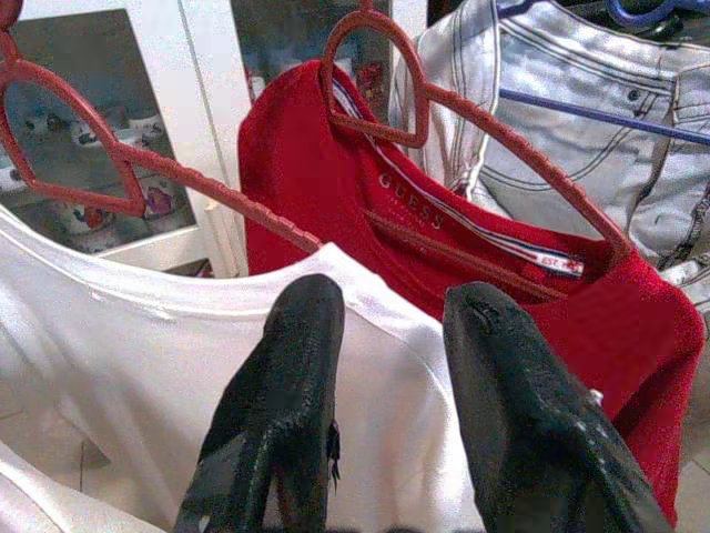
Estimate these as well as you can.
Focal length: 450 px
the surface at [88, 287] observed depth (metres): 0.230
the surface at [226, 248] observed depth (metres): 0.752
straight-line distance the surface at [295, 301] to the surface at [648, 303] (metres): 0.167
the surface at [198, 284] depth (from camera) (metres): 0.199
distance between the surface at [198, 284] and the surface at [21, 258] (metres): 0.124
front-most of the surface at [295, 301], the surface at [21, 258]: surface at [295, 301]
